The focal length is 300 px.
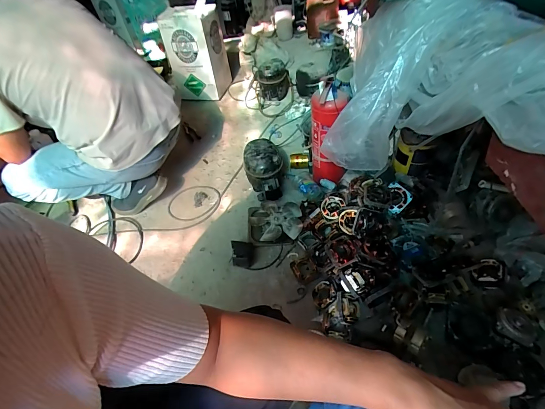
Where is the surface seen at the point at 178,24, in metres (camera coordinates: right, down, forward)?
(-0.421, -0.803, 1.362)

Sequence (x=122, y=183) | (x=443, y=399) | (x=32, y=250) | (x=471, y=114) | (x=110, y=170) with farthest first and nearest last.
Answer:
(x=122, y=183)
(x=110, y=170)
(x=471, y=114)
(x=443, y=399)
(x=32, y=250)

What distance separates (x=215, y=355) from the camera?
32.2 cm

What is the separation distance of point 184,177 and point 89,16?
64.9 cm

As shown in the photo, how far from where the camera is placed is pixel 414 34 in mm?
515

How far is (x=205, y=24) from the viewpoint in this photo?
1369 millimetres

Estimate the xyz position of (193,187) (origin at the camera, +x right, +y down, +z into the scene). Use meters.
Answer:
(-0.333, -0.072, 1.282)

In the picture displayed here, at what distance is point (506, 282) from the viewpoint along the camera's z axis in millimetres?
834

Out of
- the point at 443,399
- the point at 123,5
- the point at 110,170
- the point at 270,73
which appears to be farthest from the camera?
the point at 123,5

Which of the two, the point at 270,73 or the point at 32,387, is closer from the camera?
the point at 32,387

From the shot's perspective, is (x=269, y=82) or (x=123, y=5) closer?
(x=269, y=82)

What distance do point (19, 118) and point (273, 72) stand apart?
1058 mm

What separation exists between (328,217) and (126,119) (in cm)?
68.9

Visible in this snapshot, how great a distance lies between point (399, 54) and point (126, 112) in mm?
761

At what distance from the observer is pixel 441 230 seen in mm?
1030

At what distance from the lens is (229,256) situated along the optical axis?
102.8 centimetres

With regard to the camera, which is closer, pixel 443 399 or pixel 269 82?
pixel 443 399

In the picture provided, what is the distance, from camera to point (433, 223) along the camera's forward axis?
1028 mm

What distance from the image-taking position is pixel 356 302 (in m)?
0.847

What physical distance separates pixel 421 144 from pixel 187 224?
890 mm

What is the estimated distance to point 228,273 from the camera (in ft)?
3.279

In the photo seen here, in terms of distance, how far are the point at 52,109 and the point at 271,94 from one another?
0.995m

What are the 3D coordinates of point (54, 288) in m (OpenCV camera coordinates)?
(-0.122, 0.047, 0.171)
